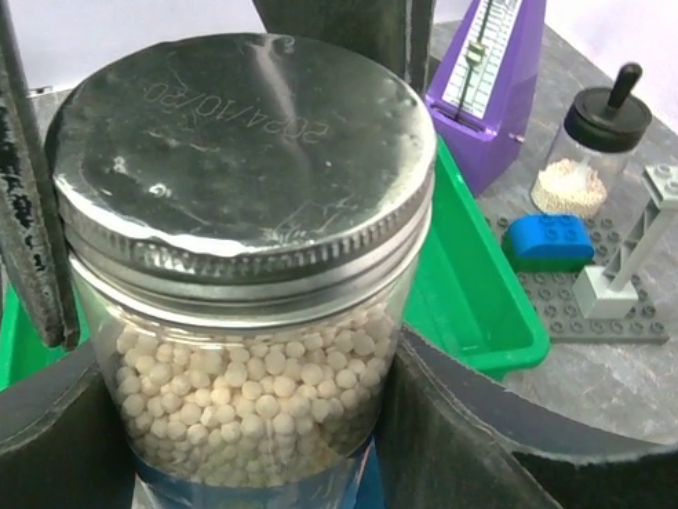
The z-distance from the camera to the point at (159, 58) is 9.4 centimetres.
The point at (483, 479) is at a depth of 7.0 centimetres.
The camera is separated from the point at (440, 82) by 56.9 centimetres.
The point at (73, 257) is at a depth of 8.0 centimetres.
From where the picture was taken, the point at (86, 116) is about 8.3 centimetres away.
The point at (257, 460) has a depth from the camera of 9.7 centimetres.
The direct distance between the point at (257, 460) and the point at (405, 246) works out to 4.4 centimetres.
